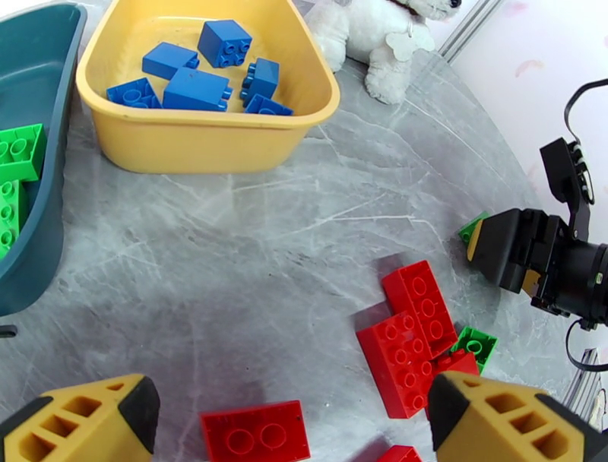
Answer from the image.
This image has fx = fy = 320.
(1) Which side of the image would the green brick at column 473, row 340 move toward on its way to the yellow tray at column 142, row 140, the left or the right?
Solution: left
(2) With the red lego at column 269, row 434 as the fixed target, is the yellow tray at column 142, row 140 moved down or up in the image?
Solution: down
(3) Relative position in the image: is the red lego at column 269, row 434 right or left of the green brick at column 473, row 340?
Solution: left
(4) Which vertical direction in the frame gets the green brick at column 473, row 340 over to the red lego at column 269, row 434?
Solution: down
(5) Is the red lego at column 269, row 434 a place that the green brick at column 473, row 340 reaches by moving closer to the camera or farther from the camera?
Solution: closer
